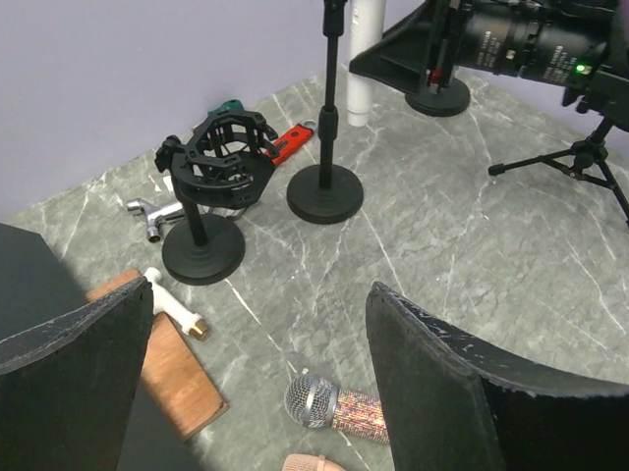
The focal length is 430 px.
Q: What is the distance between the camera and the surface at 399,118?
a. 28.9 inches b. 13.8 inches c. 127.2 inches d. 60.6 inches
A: a.
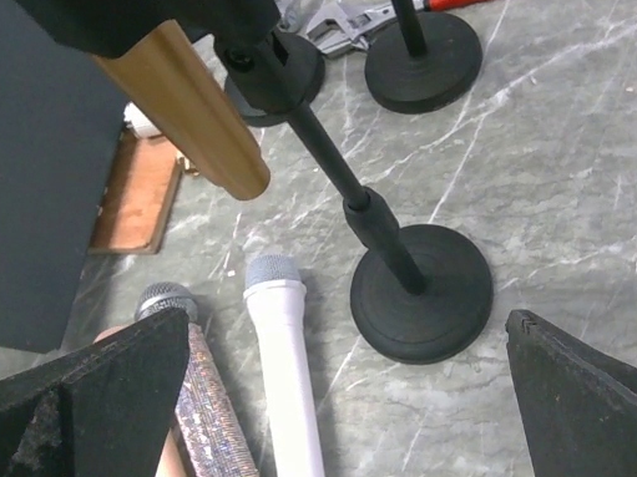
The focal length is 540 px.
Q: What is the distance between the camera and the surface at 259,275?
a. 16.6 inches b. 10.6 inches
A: a.
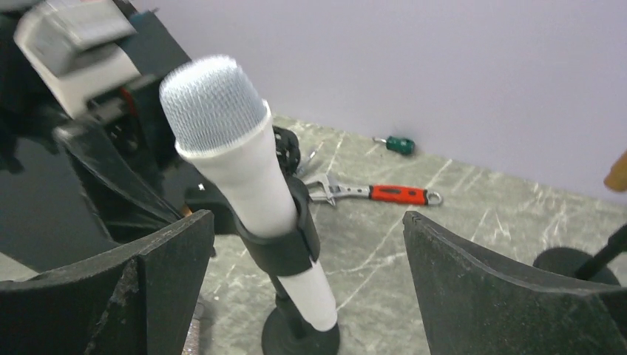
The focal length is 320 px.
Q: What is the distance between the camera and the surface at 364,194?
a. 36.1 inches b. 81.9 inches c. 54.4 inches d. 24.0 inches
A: d.
